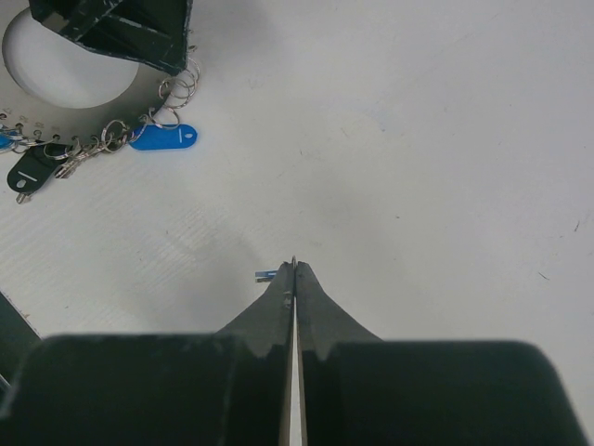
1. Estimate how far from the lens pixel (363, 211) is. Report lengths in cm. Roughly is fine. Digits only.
30
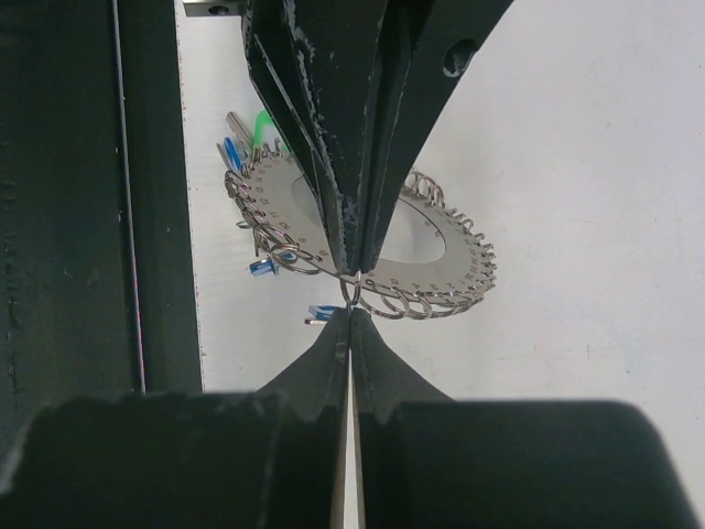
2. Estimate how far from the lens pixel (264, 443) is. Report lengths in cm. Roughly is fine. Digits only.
3
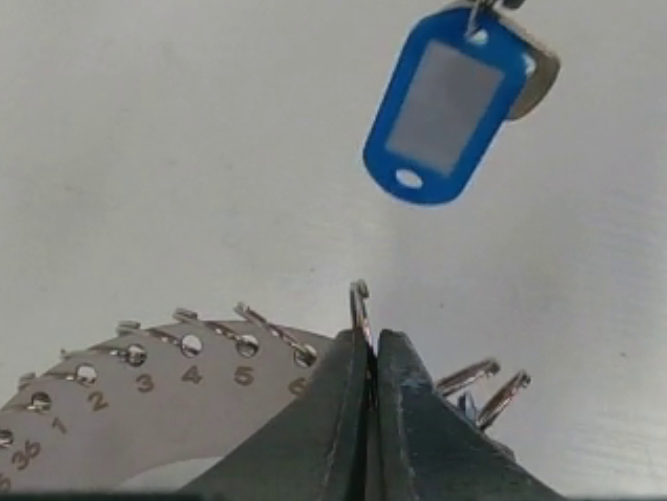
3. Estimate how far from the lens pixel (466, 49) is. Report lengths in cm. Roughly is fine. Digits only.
14
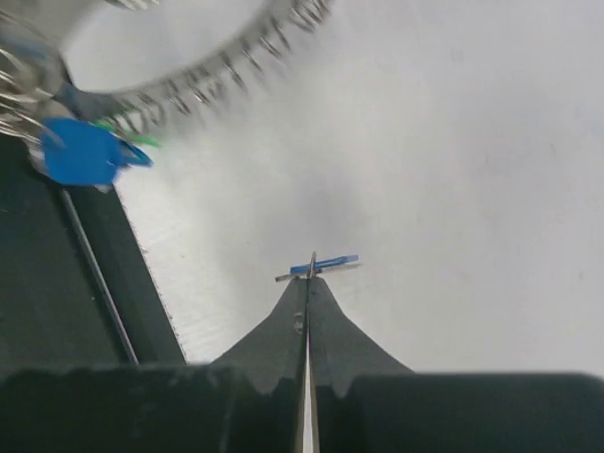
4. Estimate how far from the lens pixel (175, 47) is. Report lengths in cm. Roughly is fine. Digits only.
27
